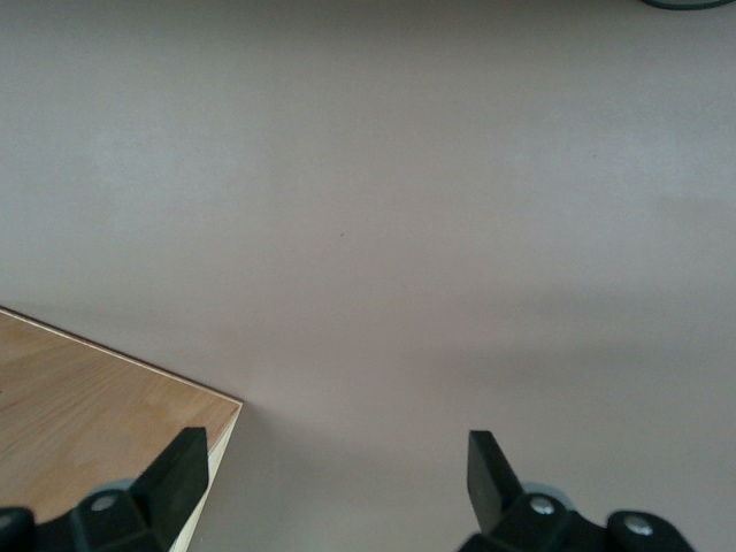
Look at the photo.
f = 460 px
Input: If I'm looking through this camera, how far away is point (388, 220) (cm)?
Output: Looks like 56.0 cm.
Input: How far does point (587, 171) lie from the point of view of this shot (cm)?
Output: 54.8 cm.
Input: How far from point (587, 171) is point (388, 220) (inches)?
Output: Just about 9.6 in.
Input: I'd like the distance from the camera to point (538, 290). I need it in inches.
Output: Somewhere near 22.6 in.
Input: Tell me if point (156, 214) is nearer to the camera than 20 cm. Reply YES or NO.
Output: NO.
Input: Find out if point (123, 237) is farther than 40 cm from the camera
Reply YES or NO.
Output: YES.
